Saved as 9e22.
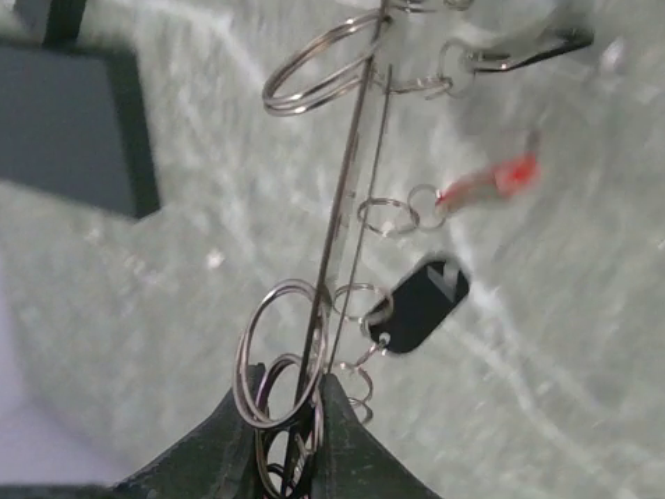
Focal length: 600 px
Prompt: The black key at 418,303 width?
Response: 0.031 m

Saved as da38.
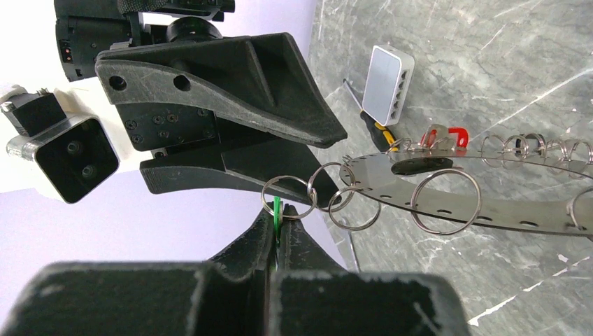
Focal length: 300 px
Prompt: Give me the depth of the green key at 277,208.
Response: 0.126 m

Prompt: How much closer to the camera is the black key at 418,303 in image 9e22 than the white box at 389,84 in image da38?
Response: 0.107 m

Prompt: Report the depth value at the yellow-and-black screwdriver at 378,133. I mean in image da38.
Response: 0.471 m

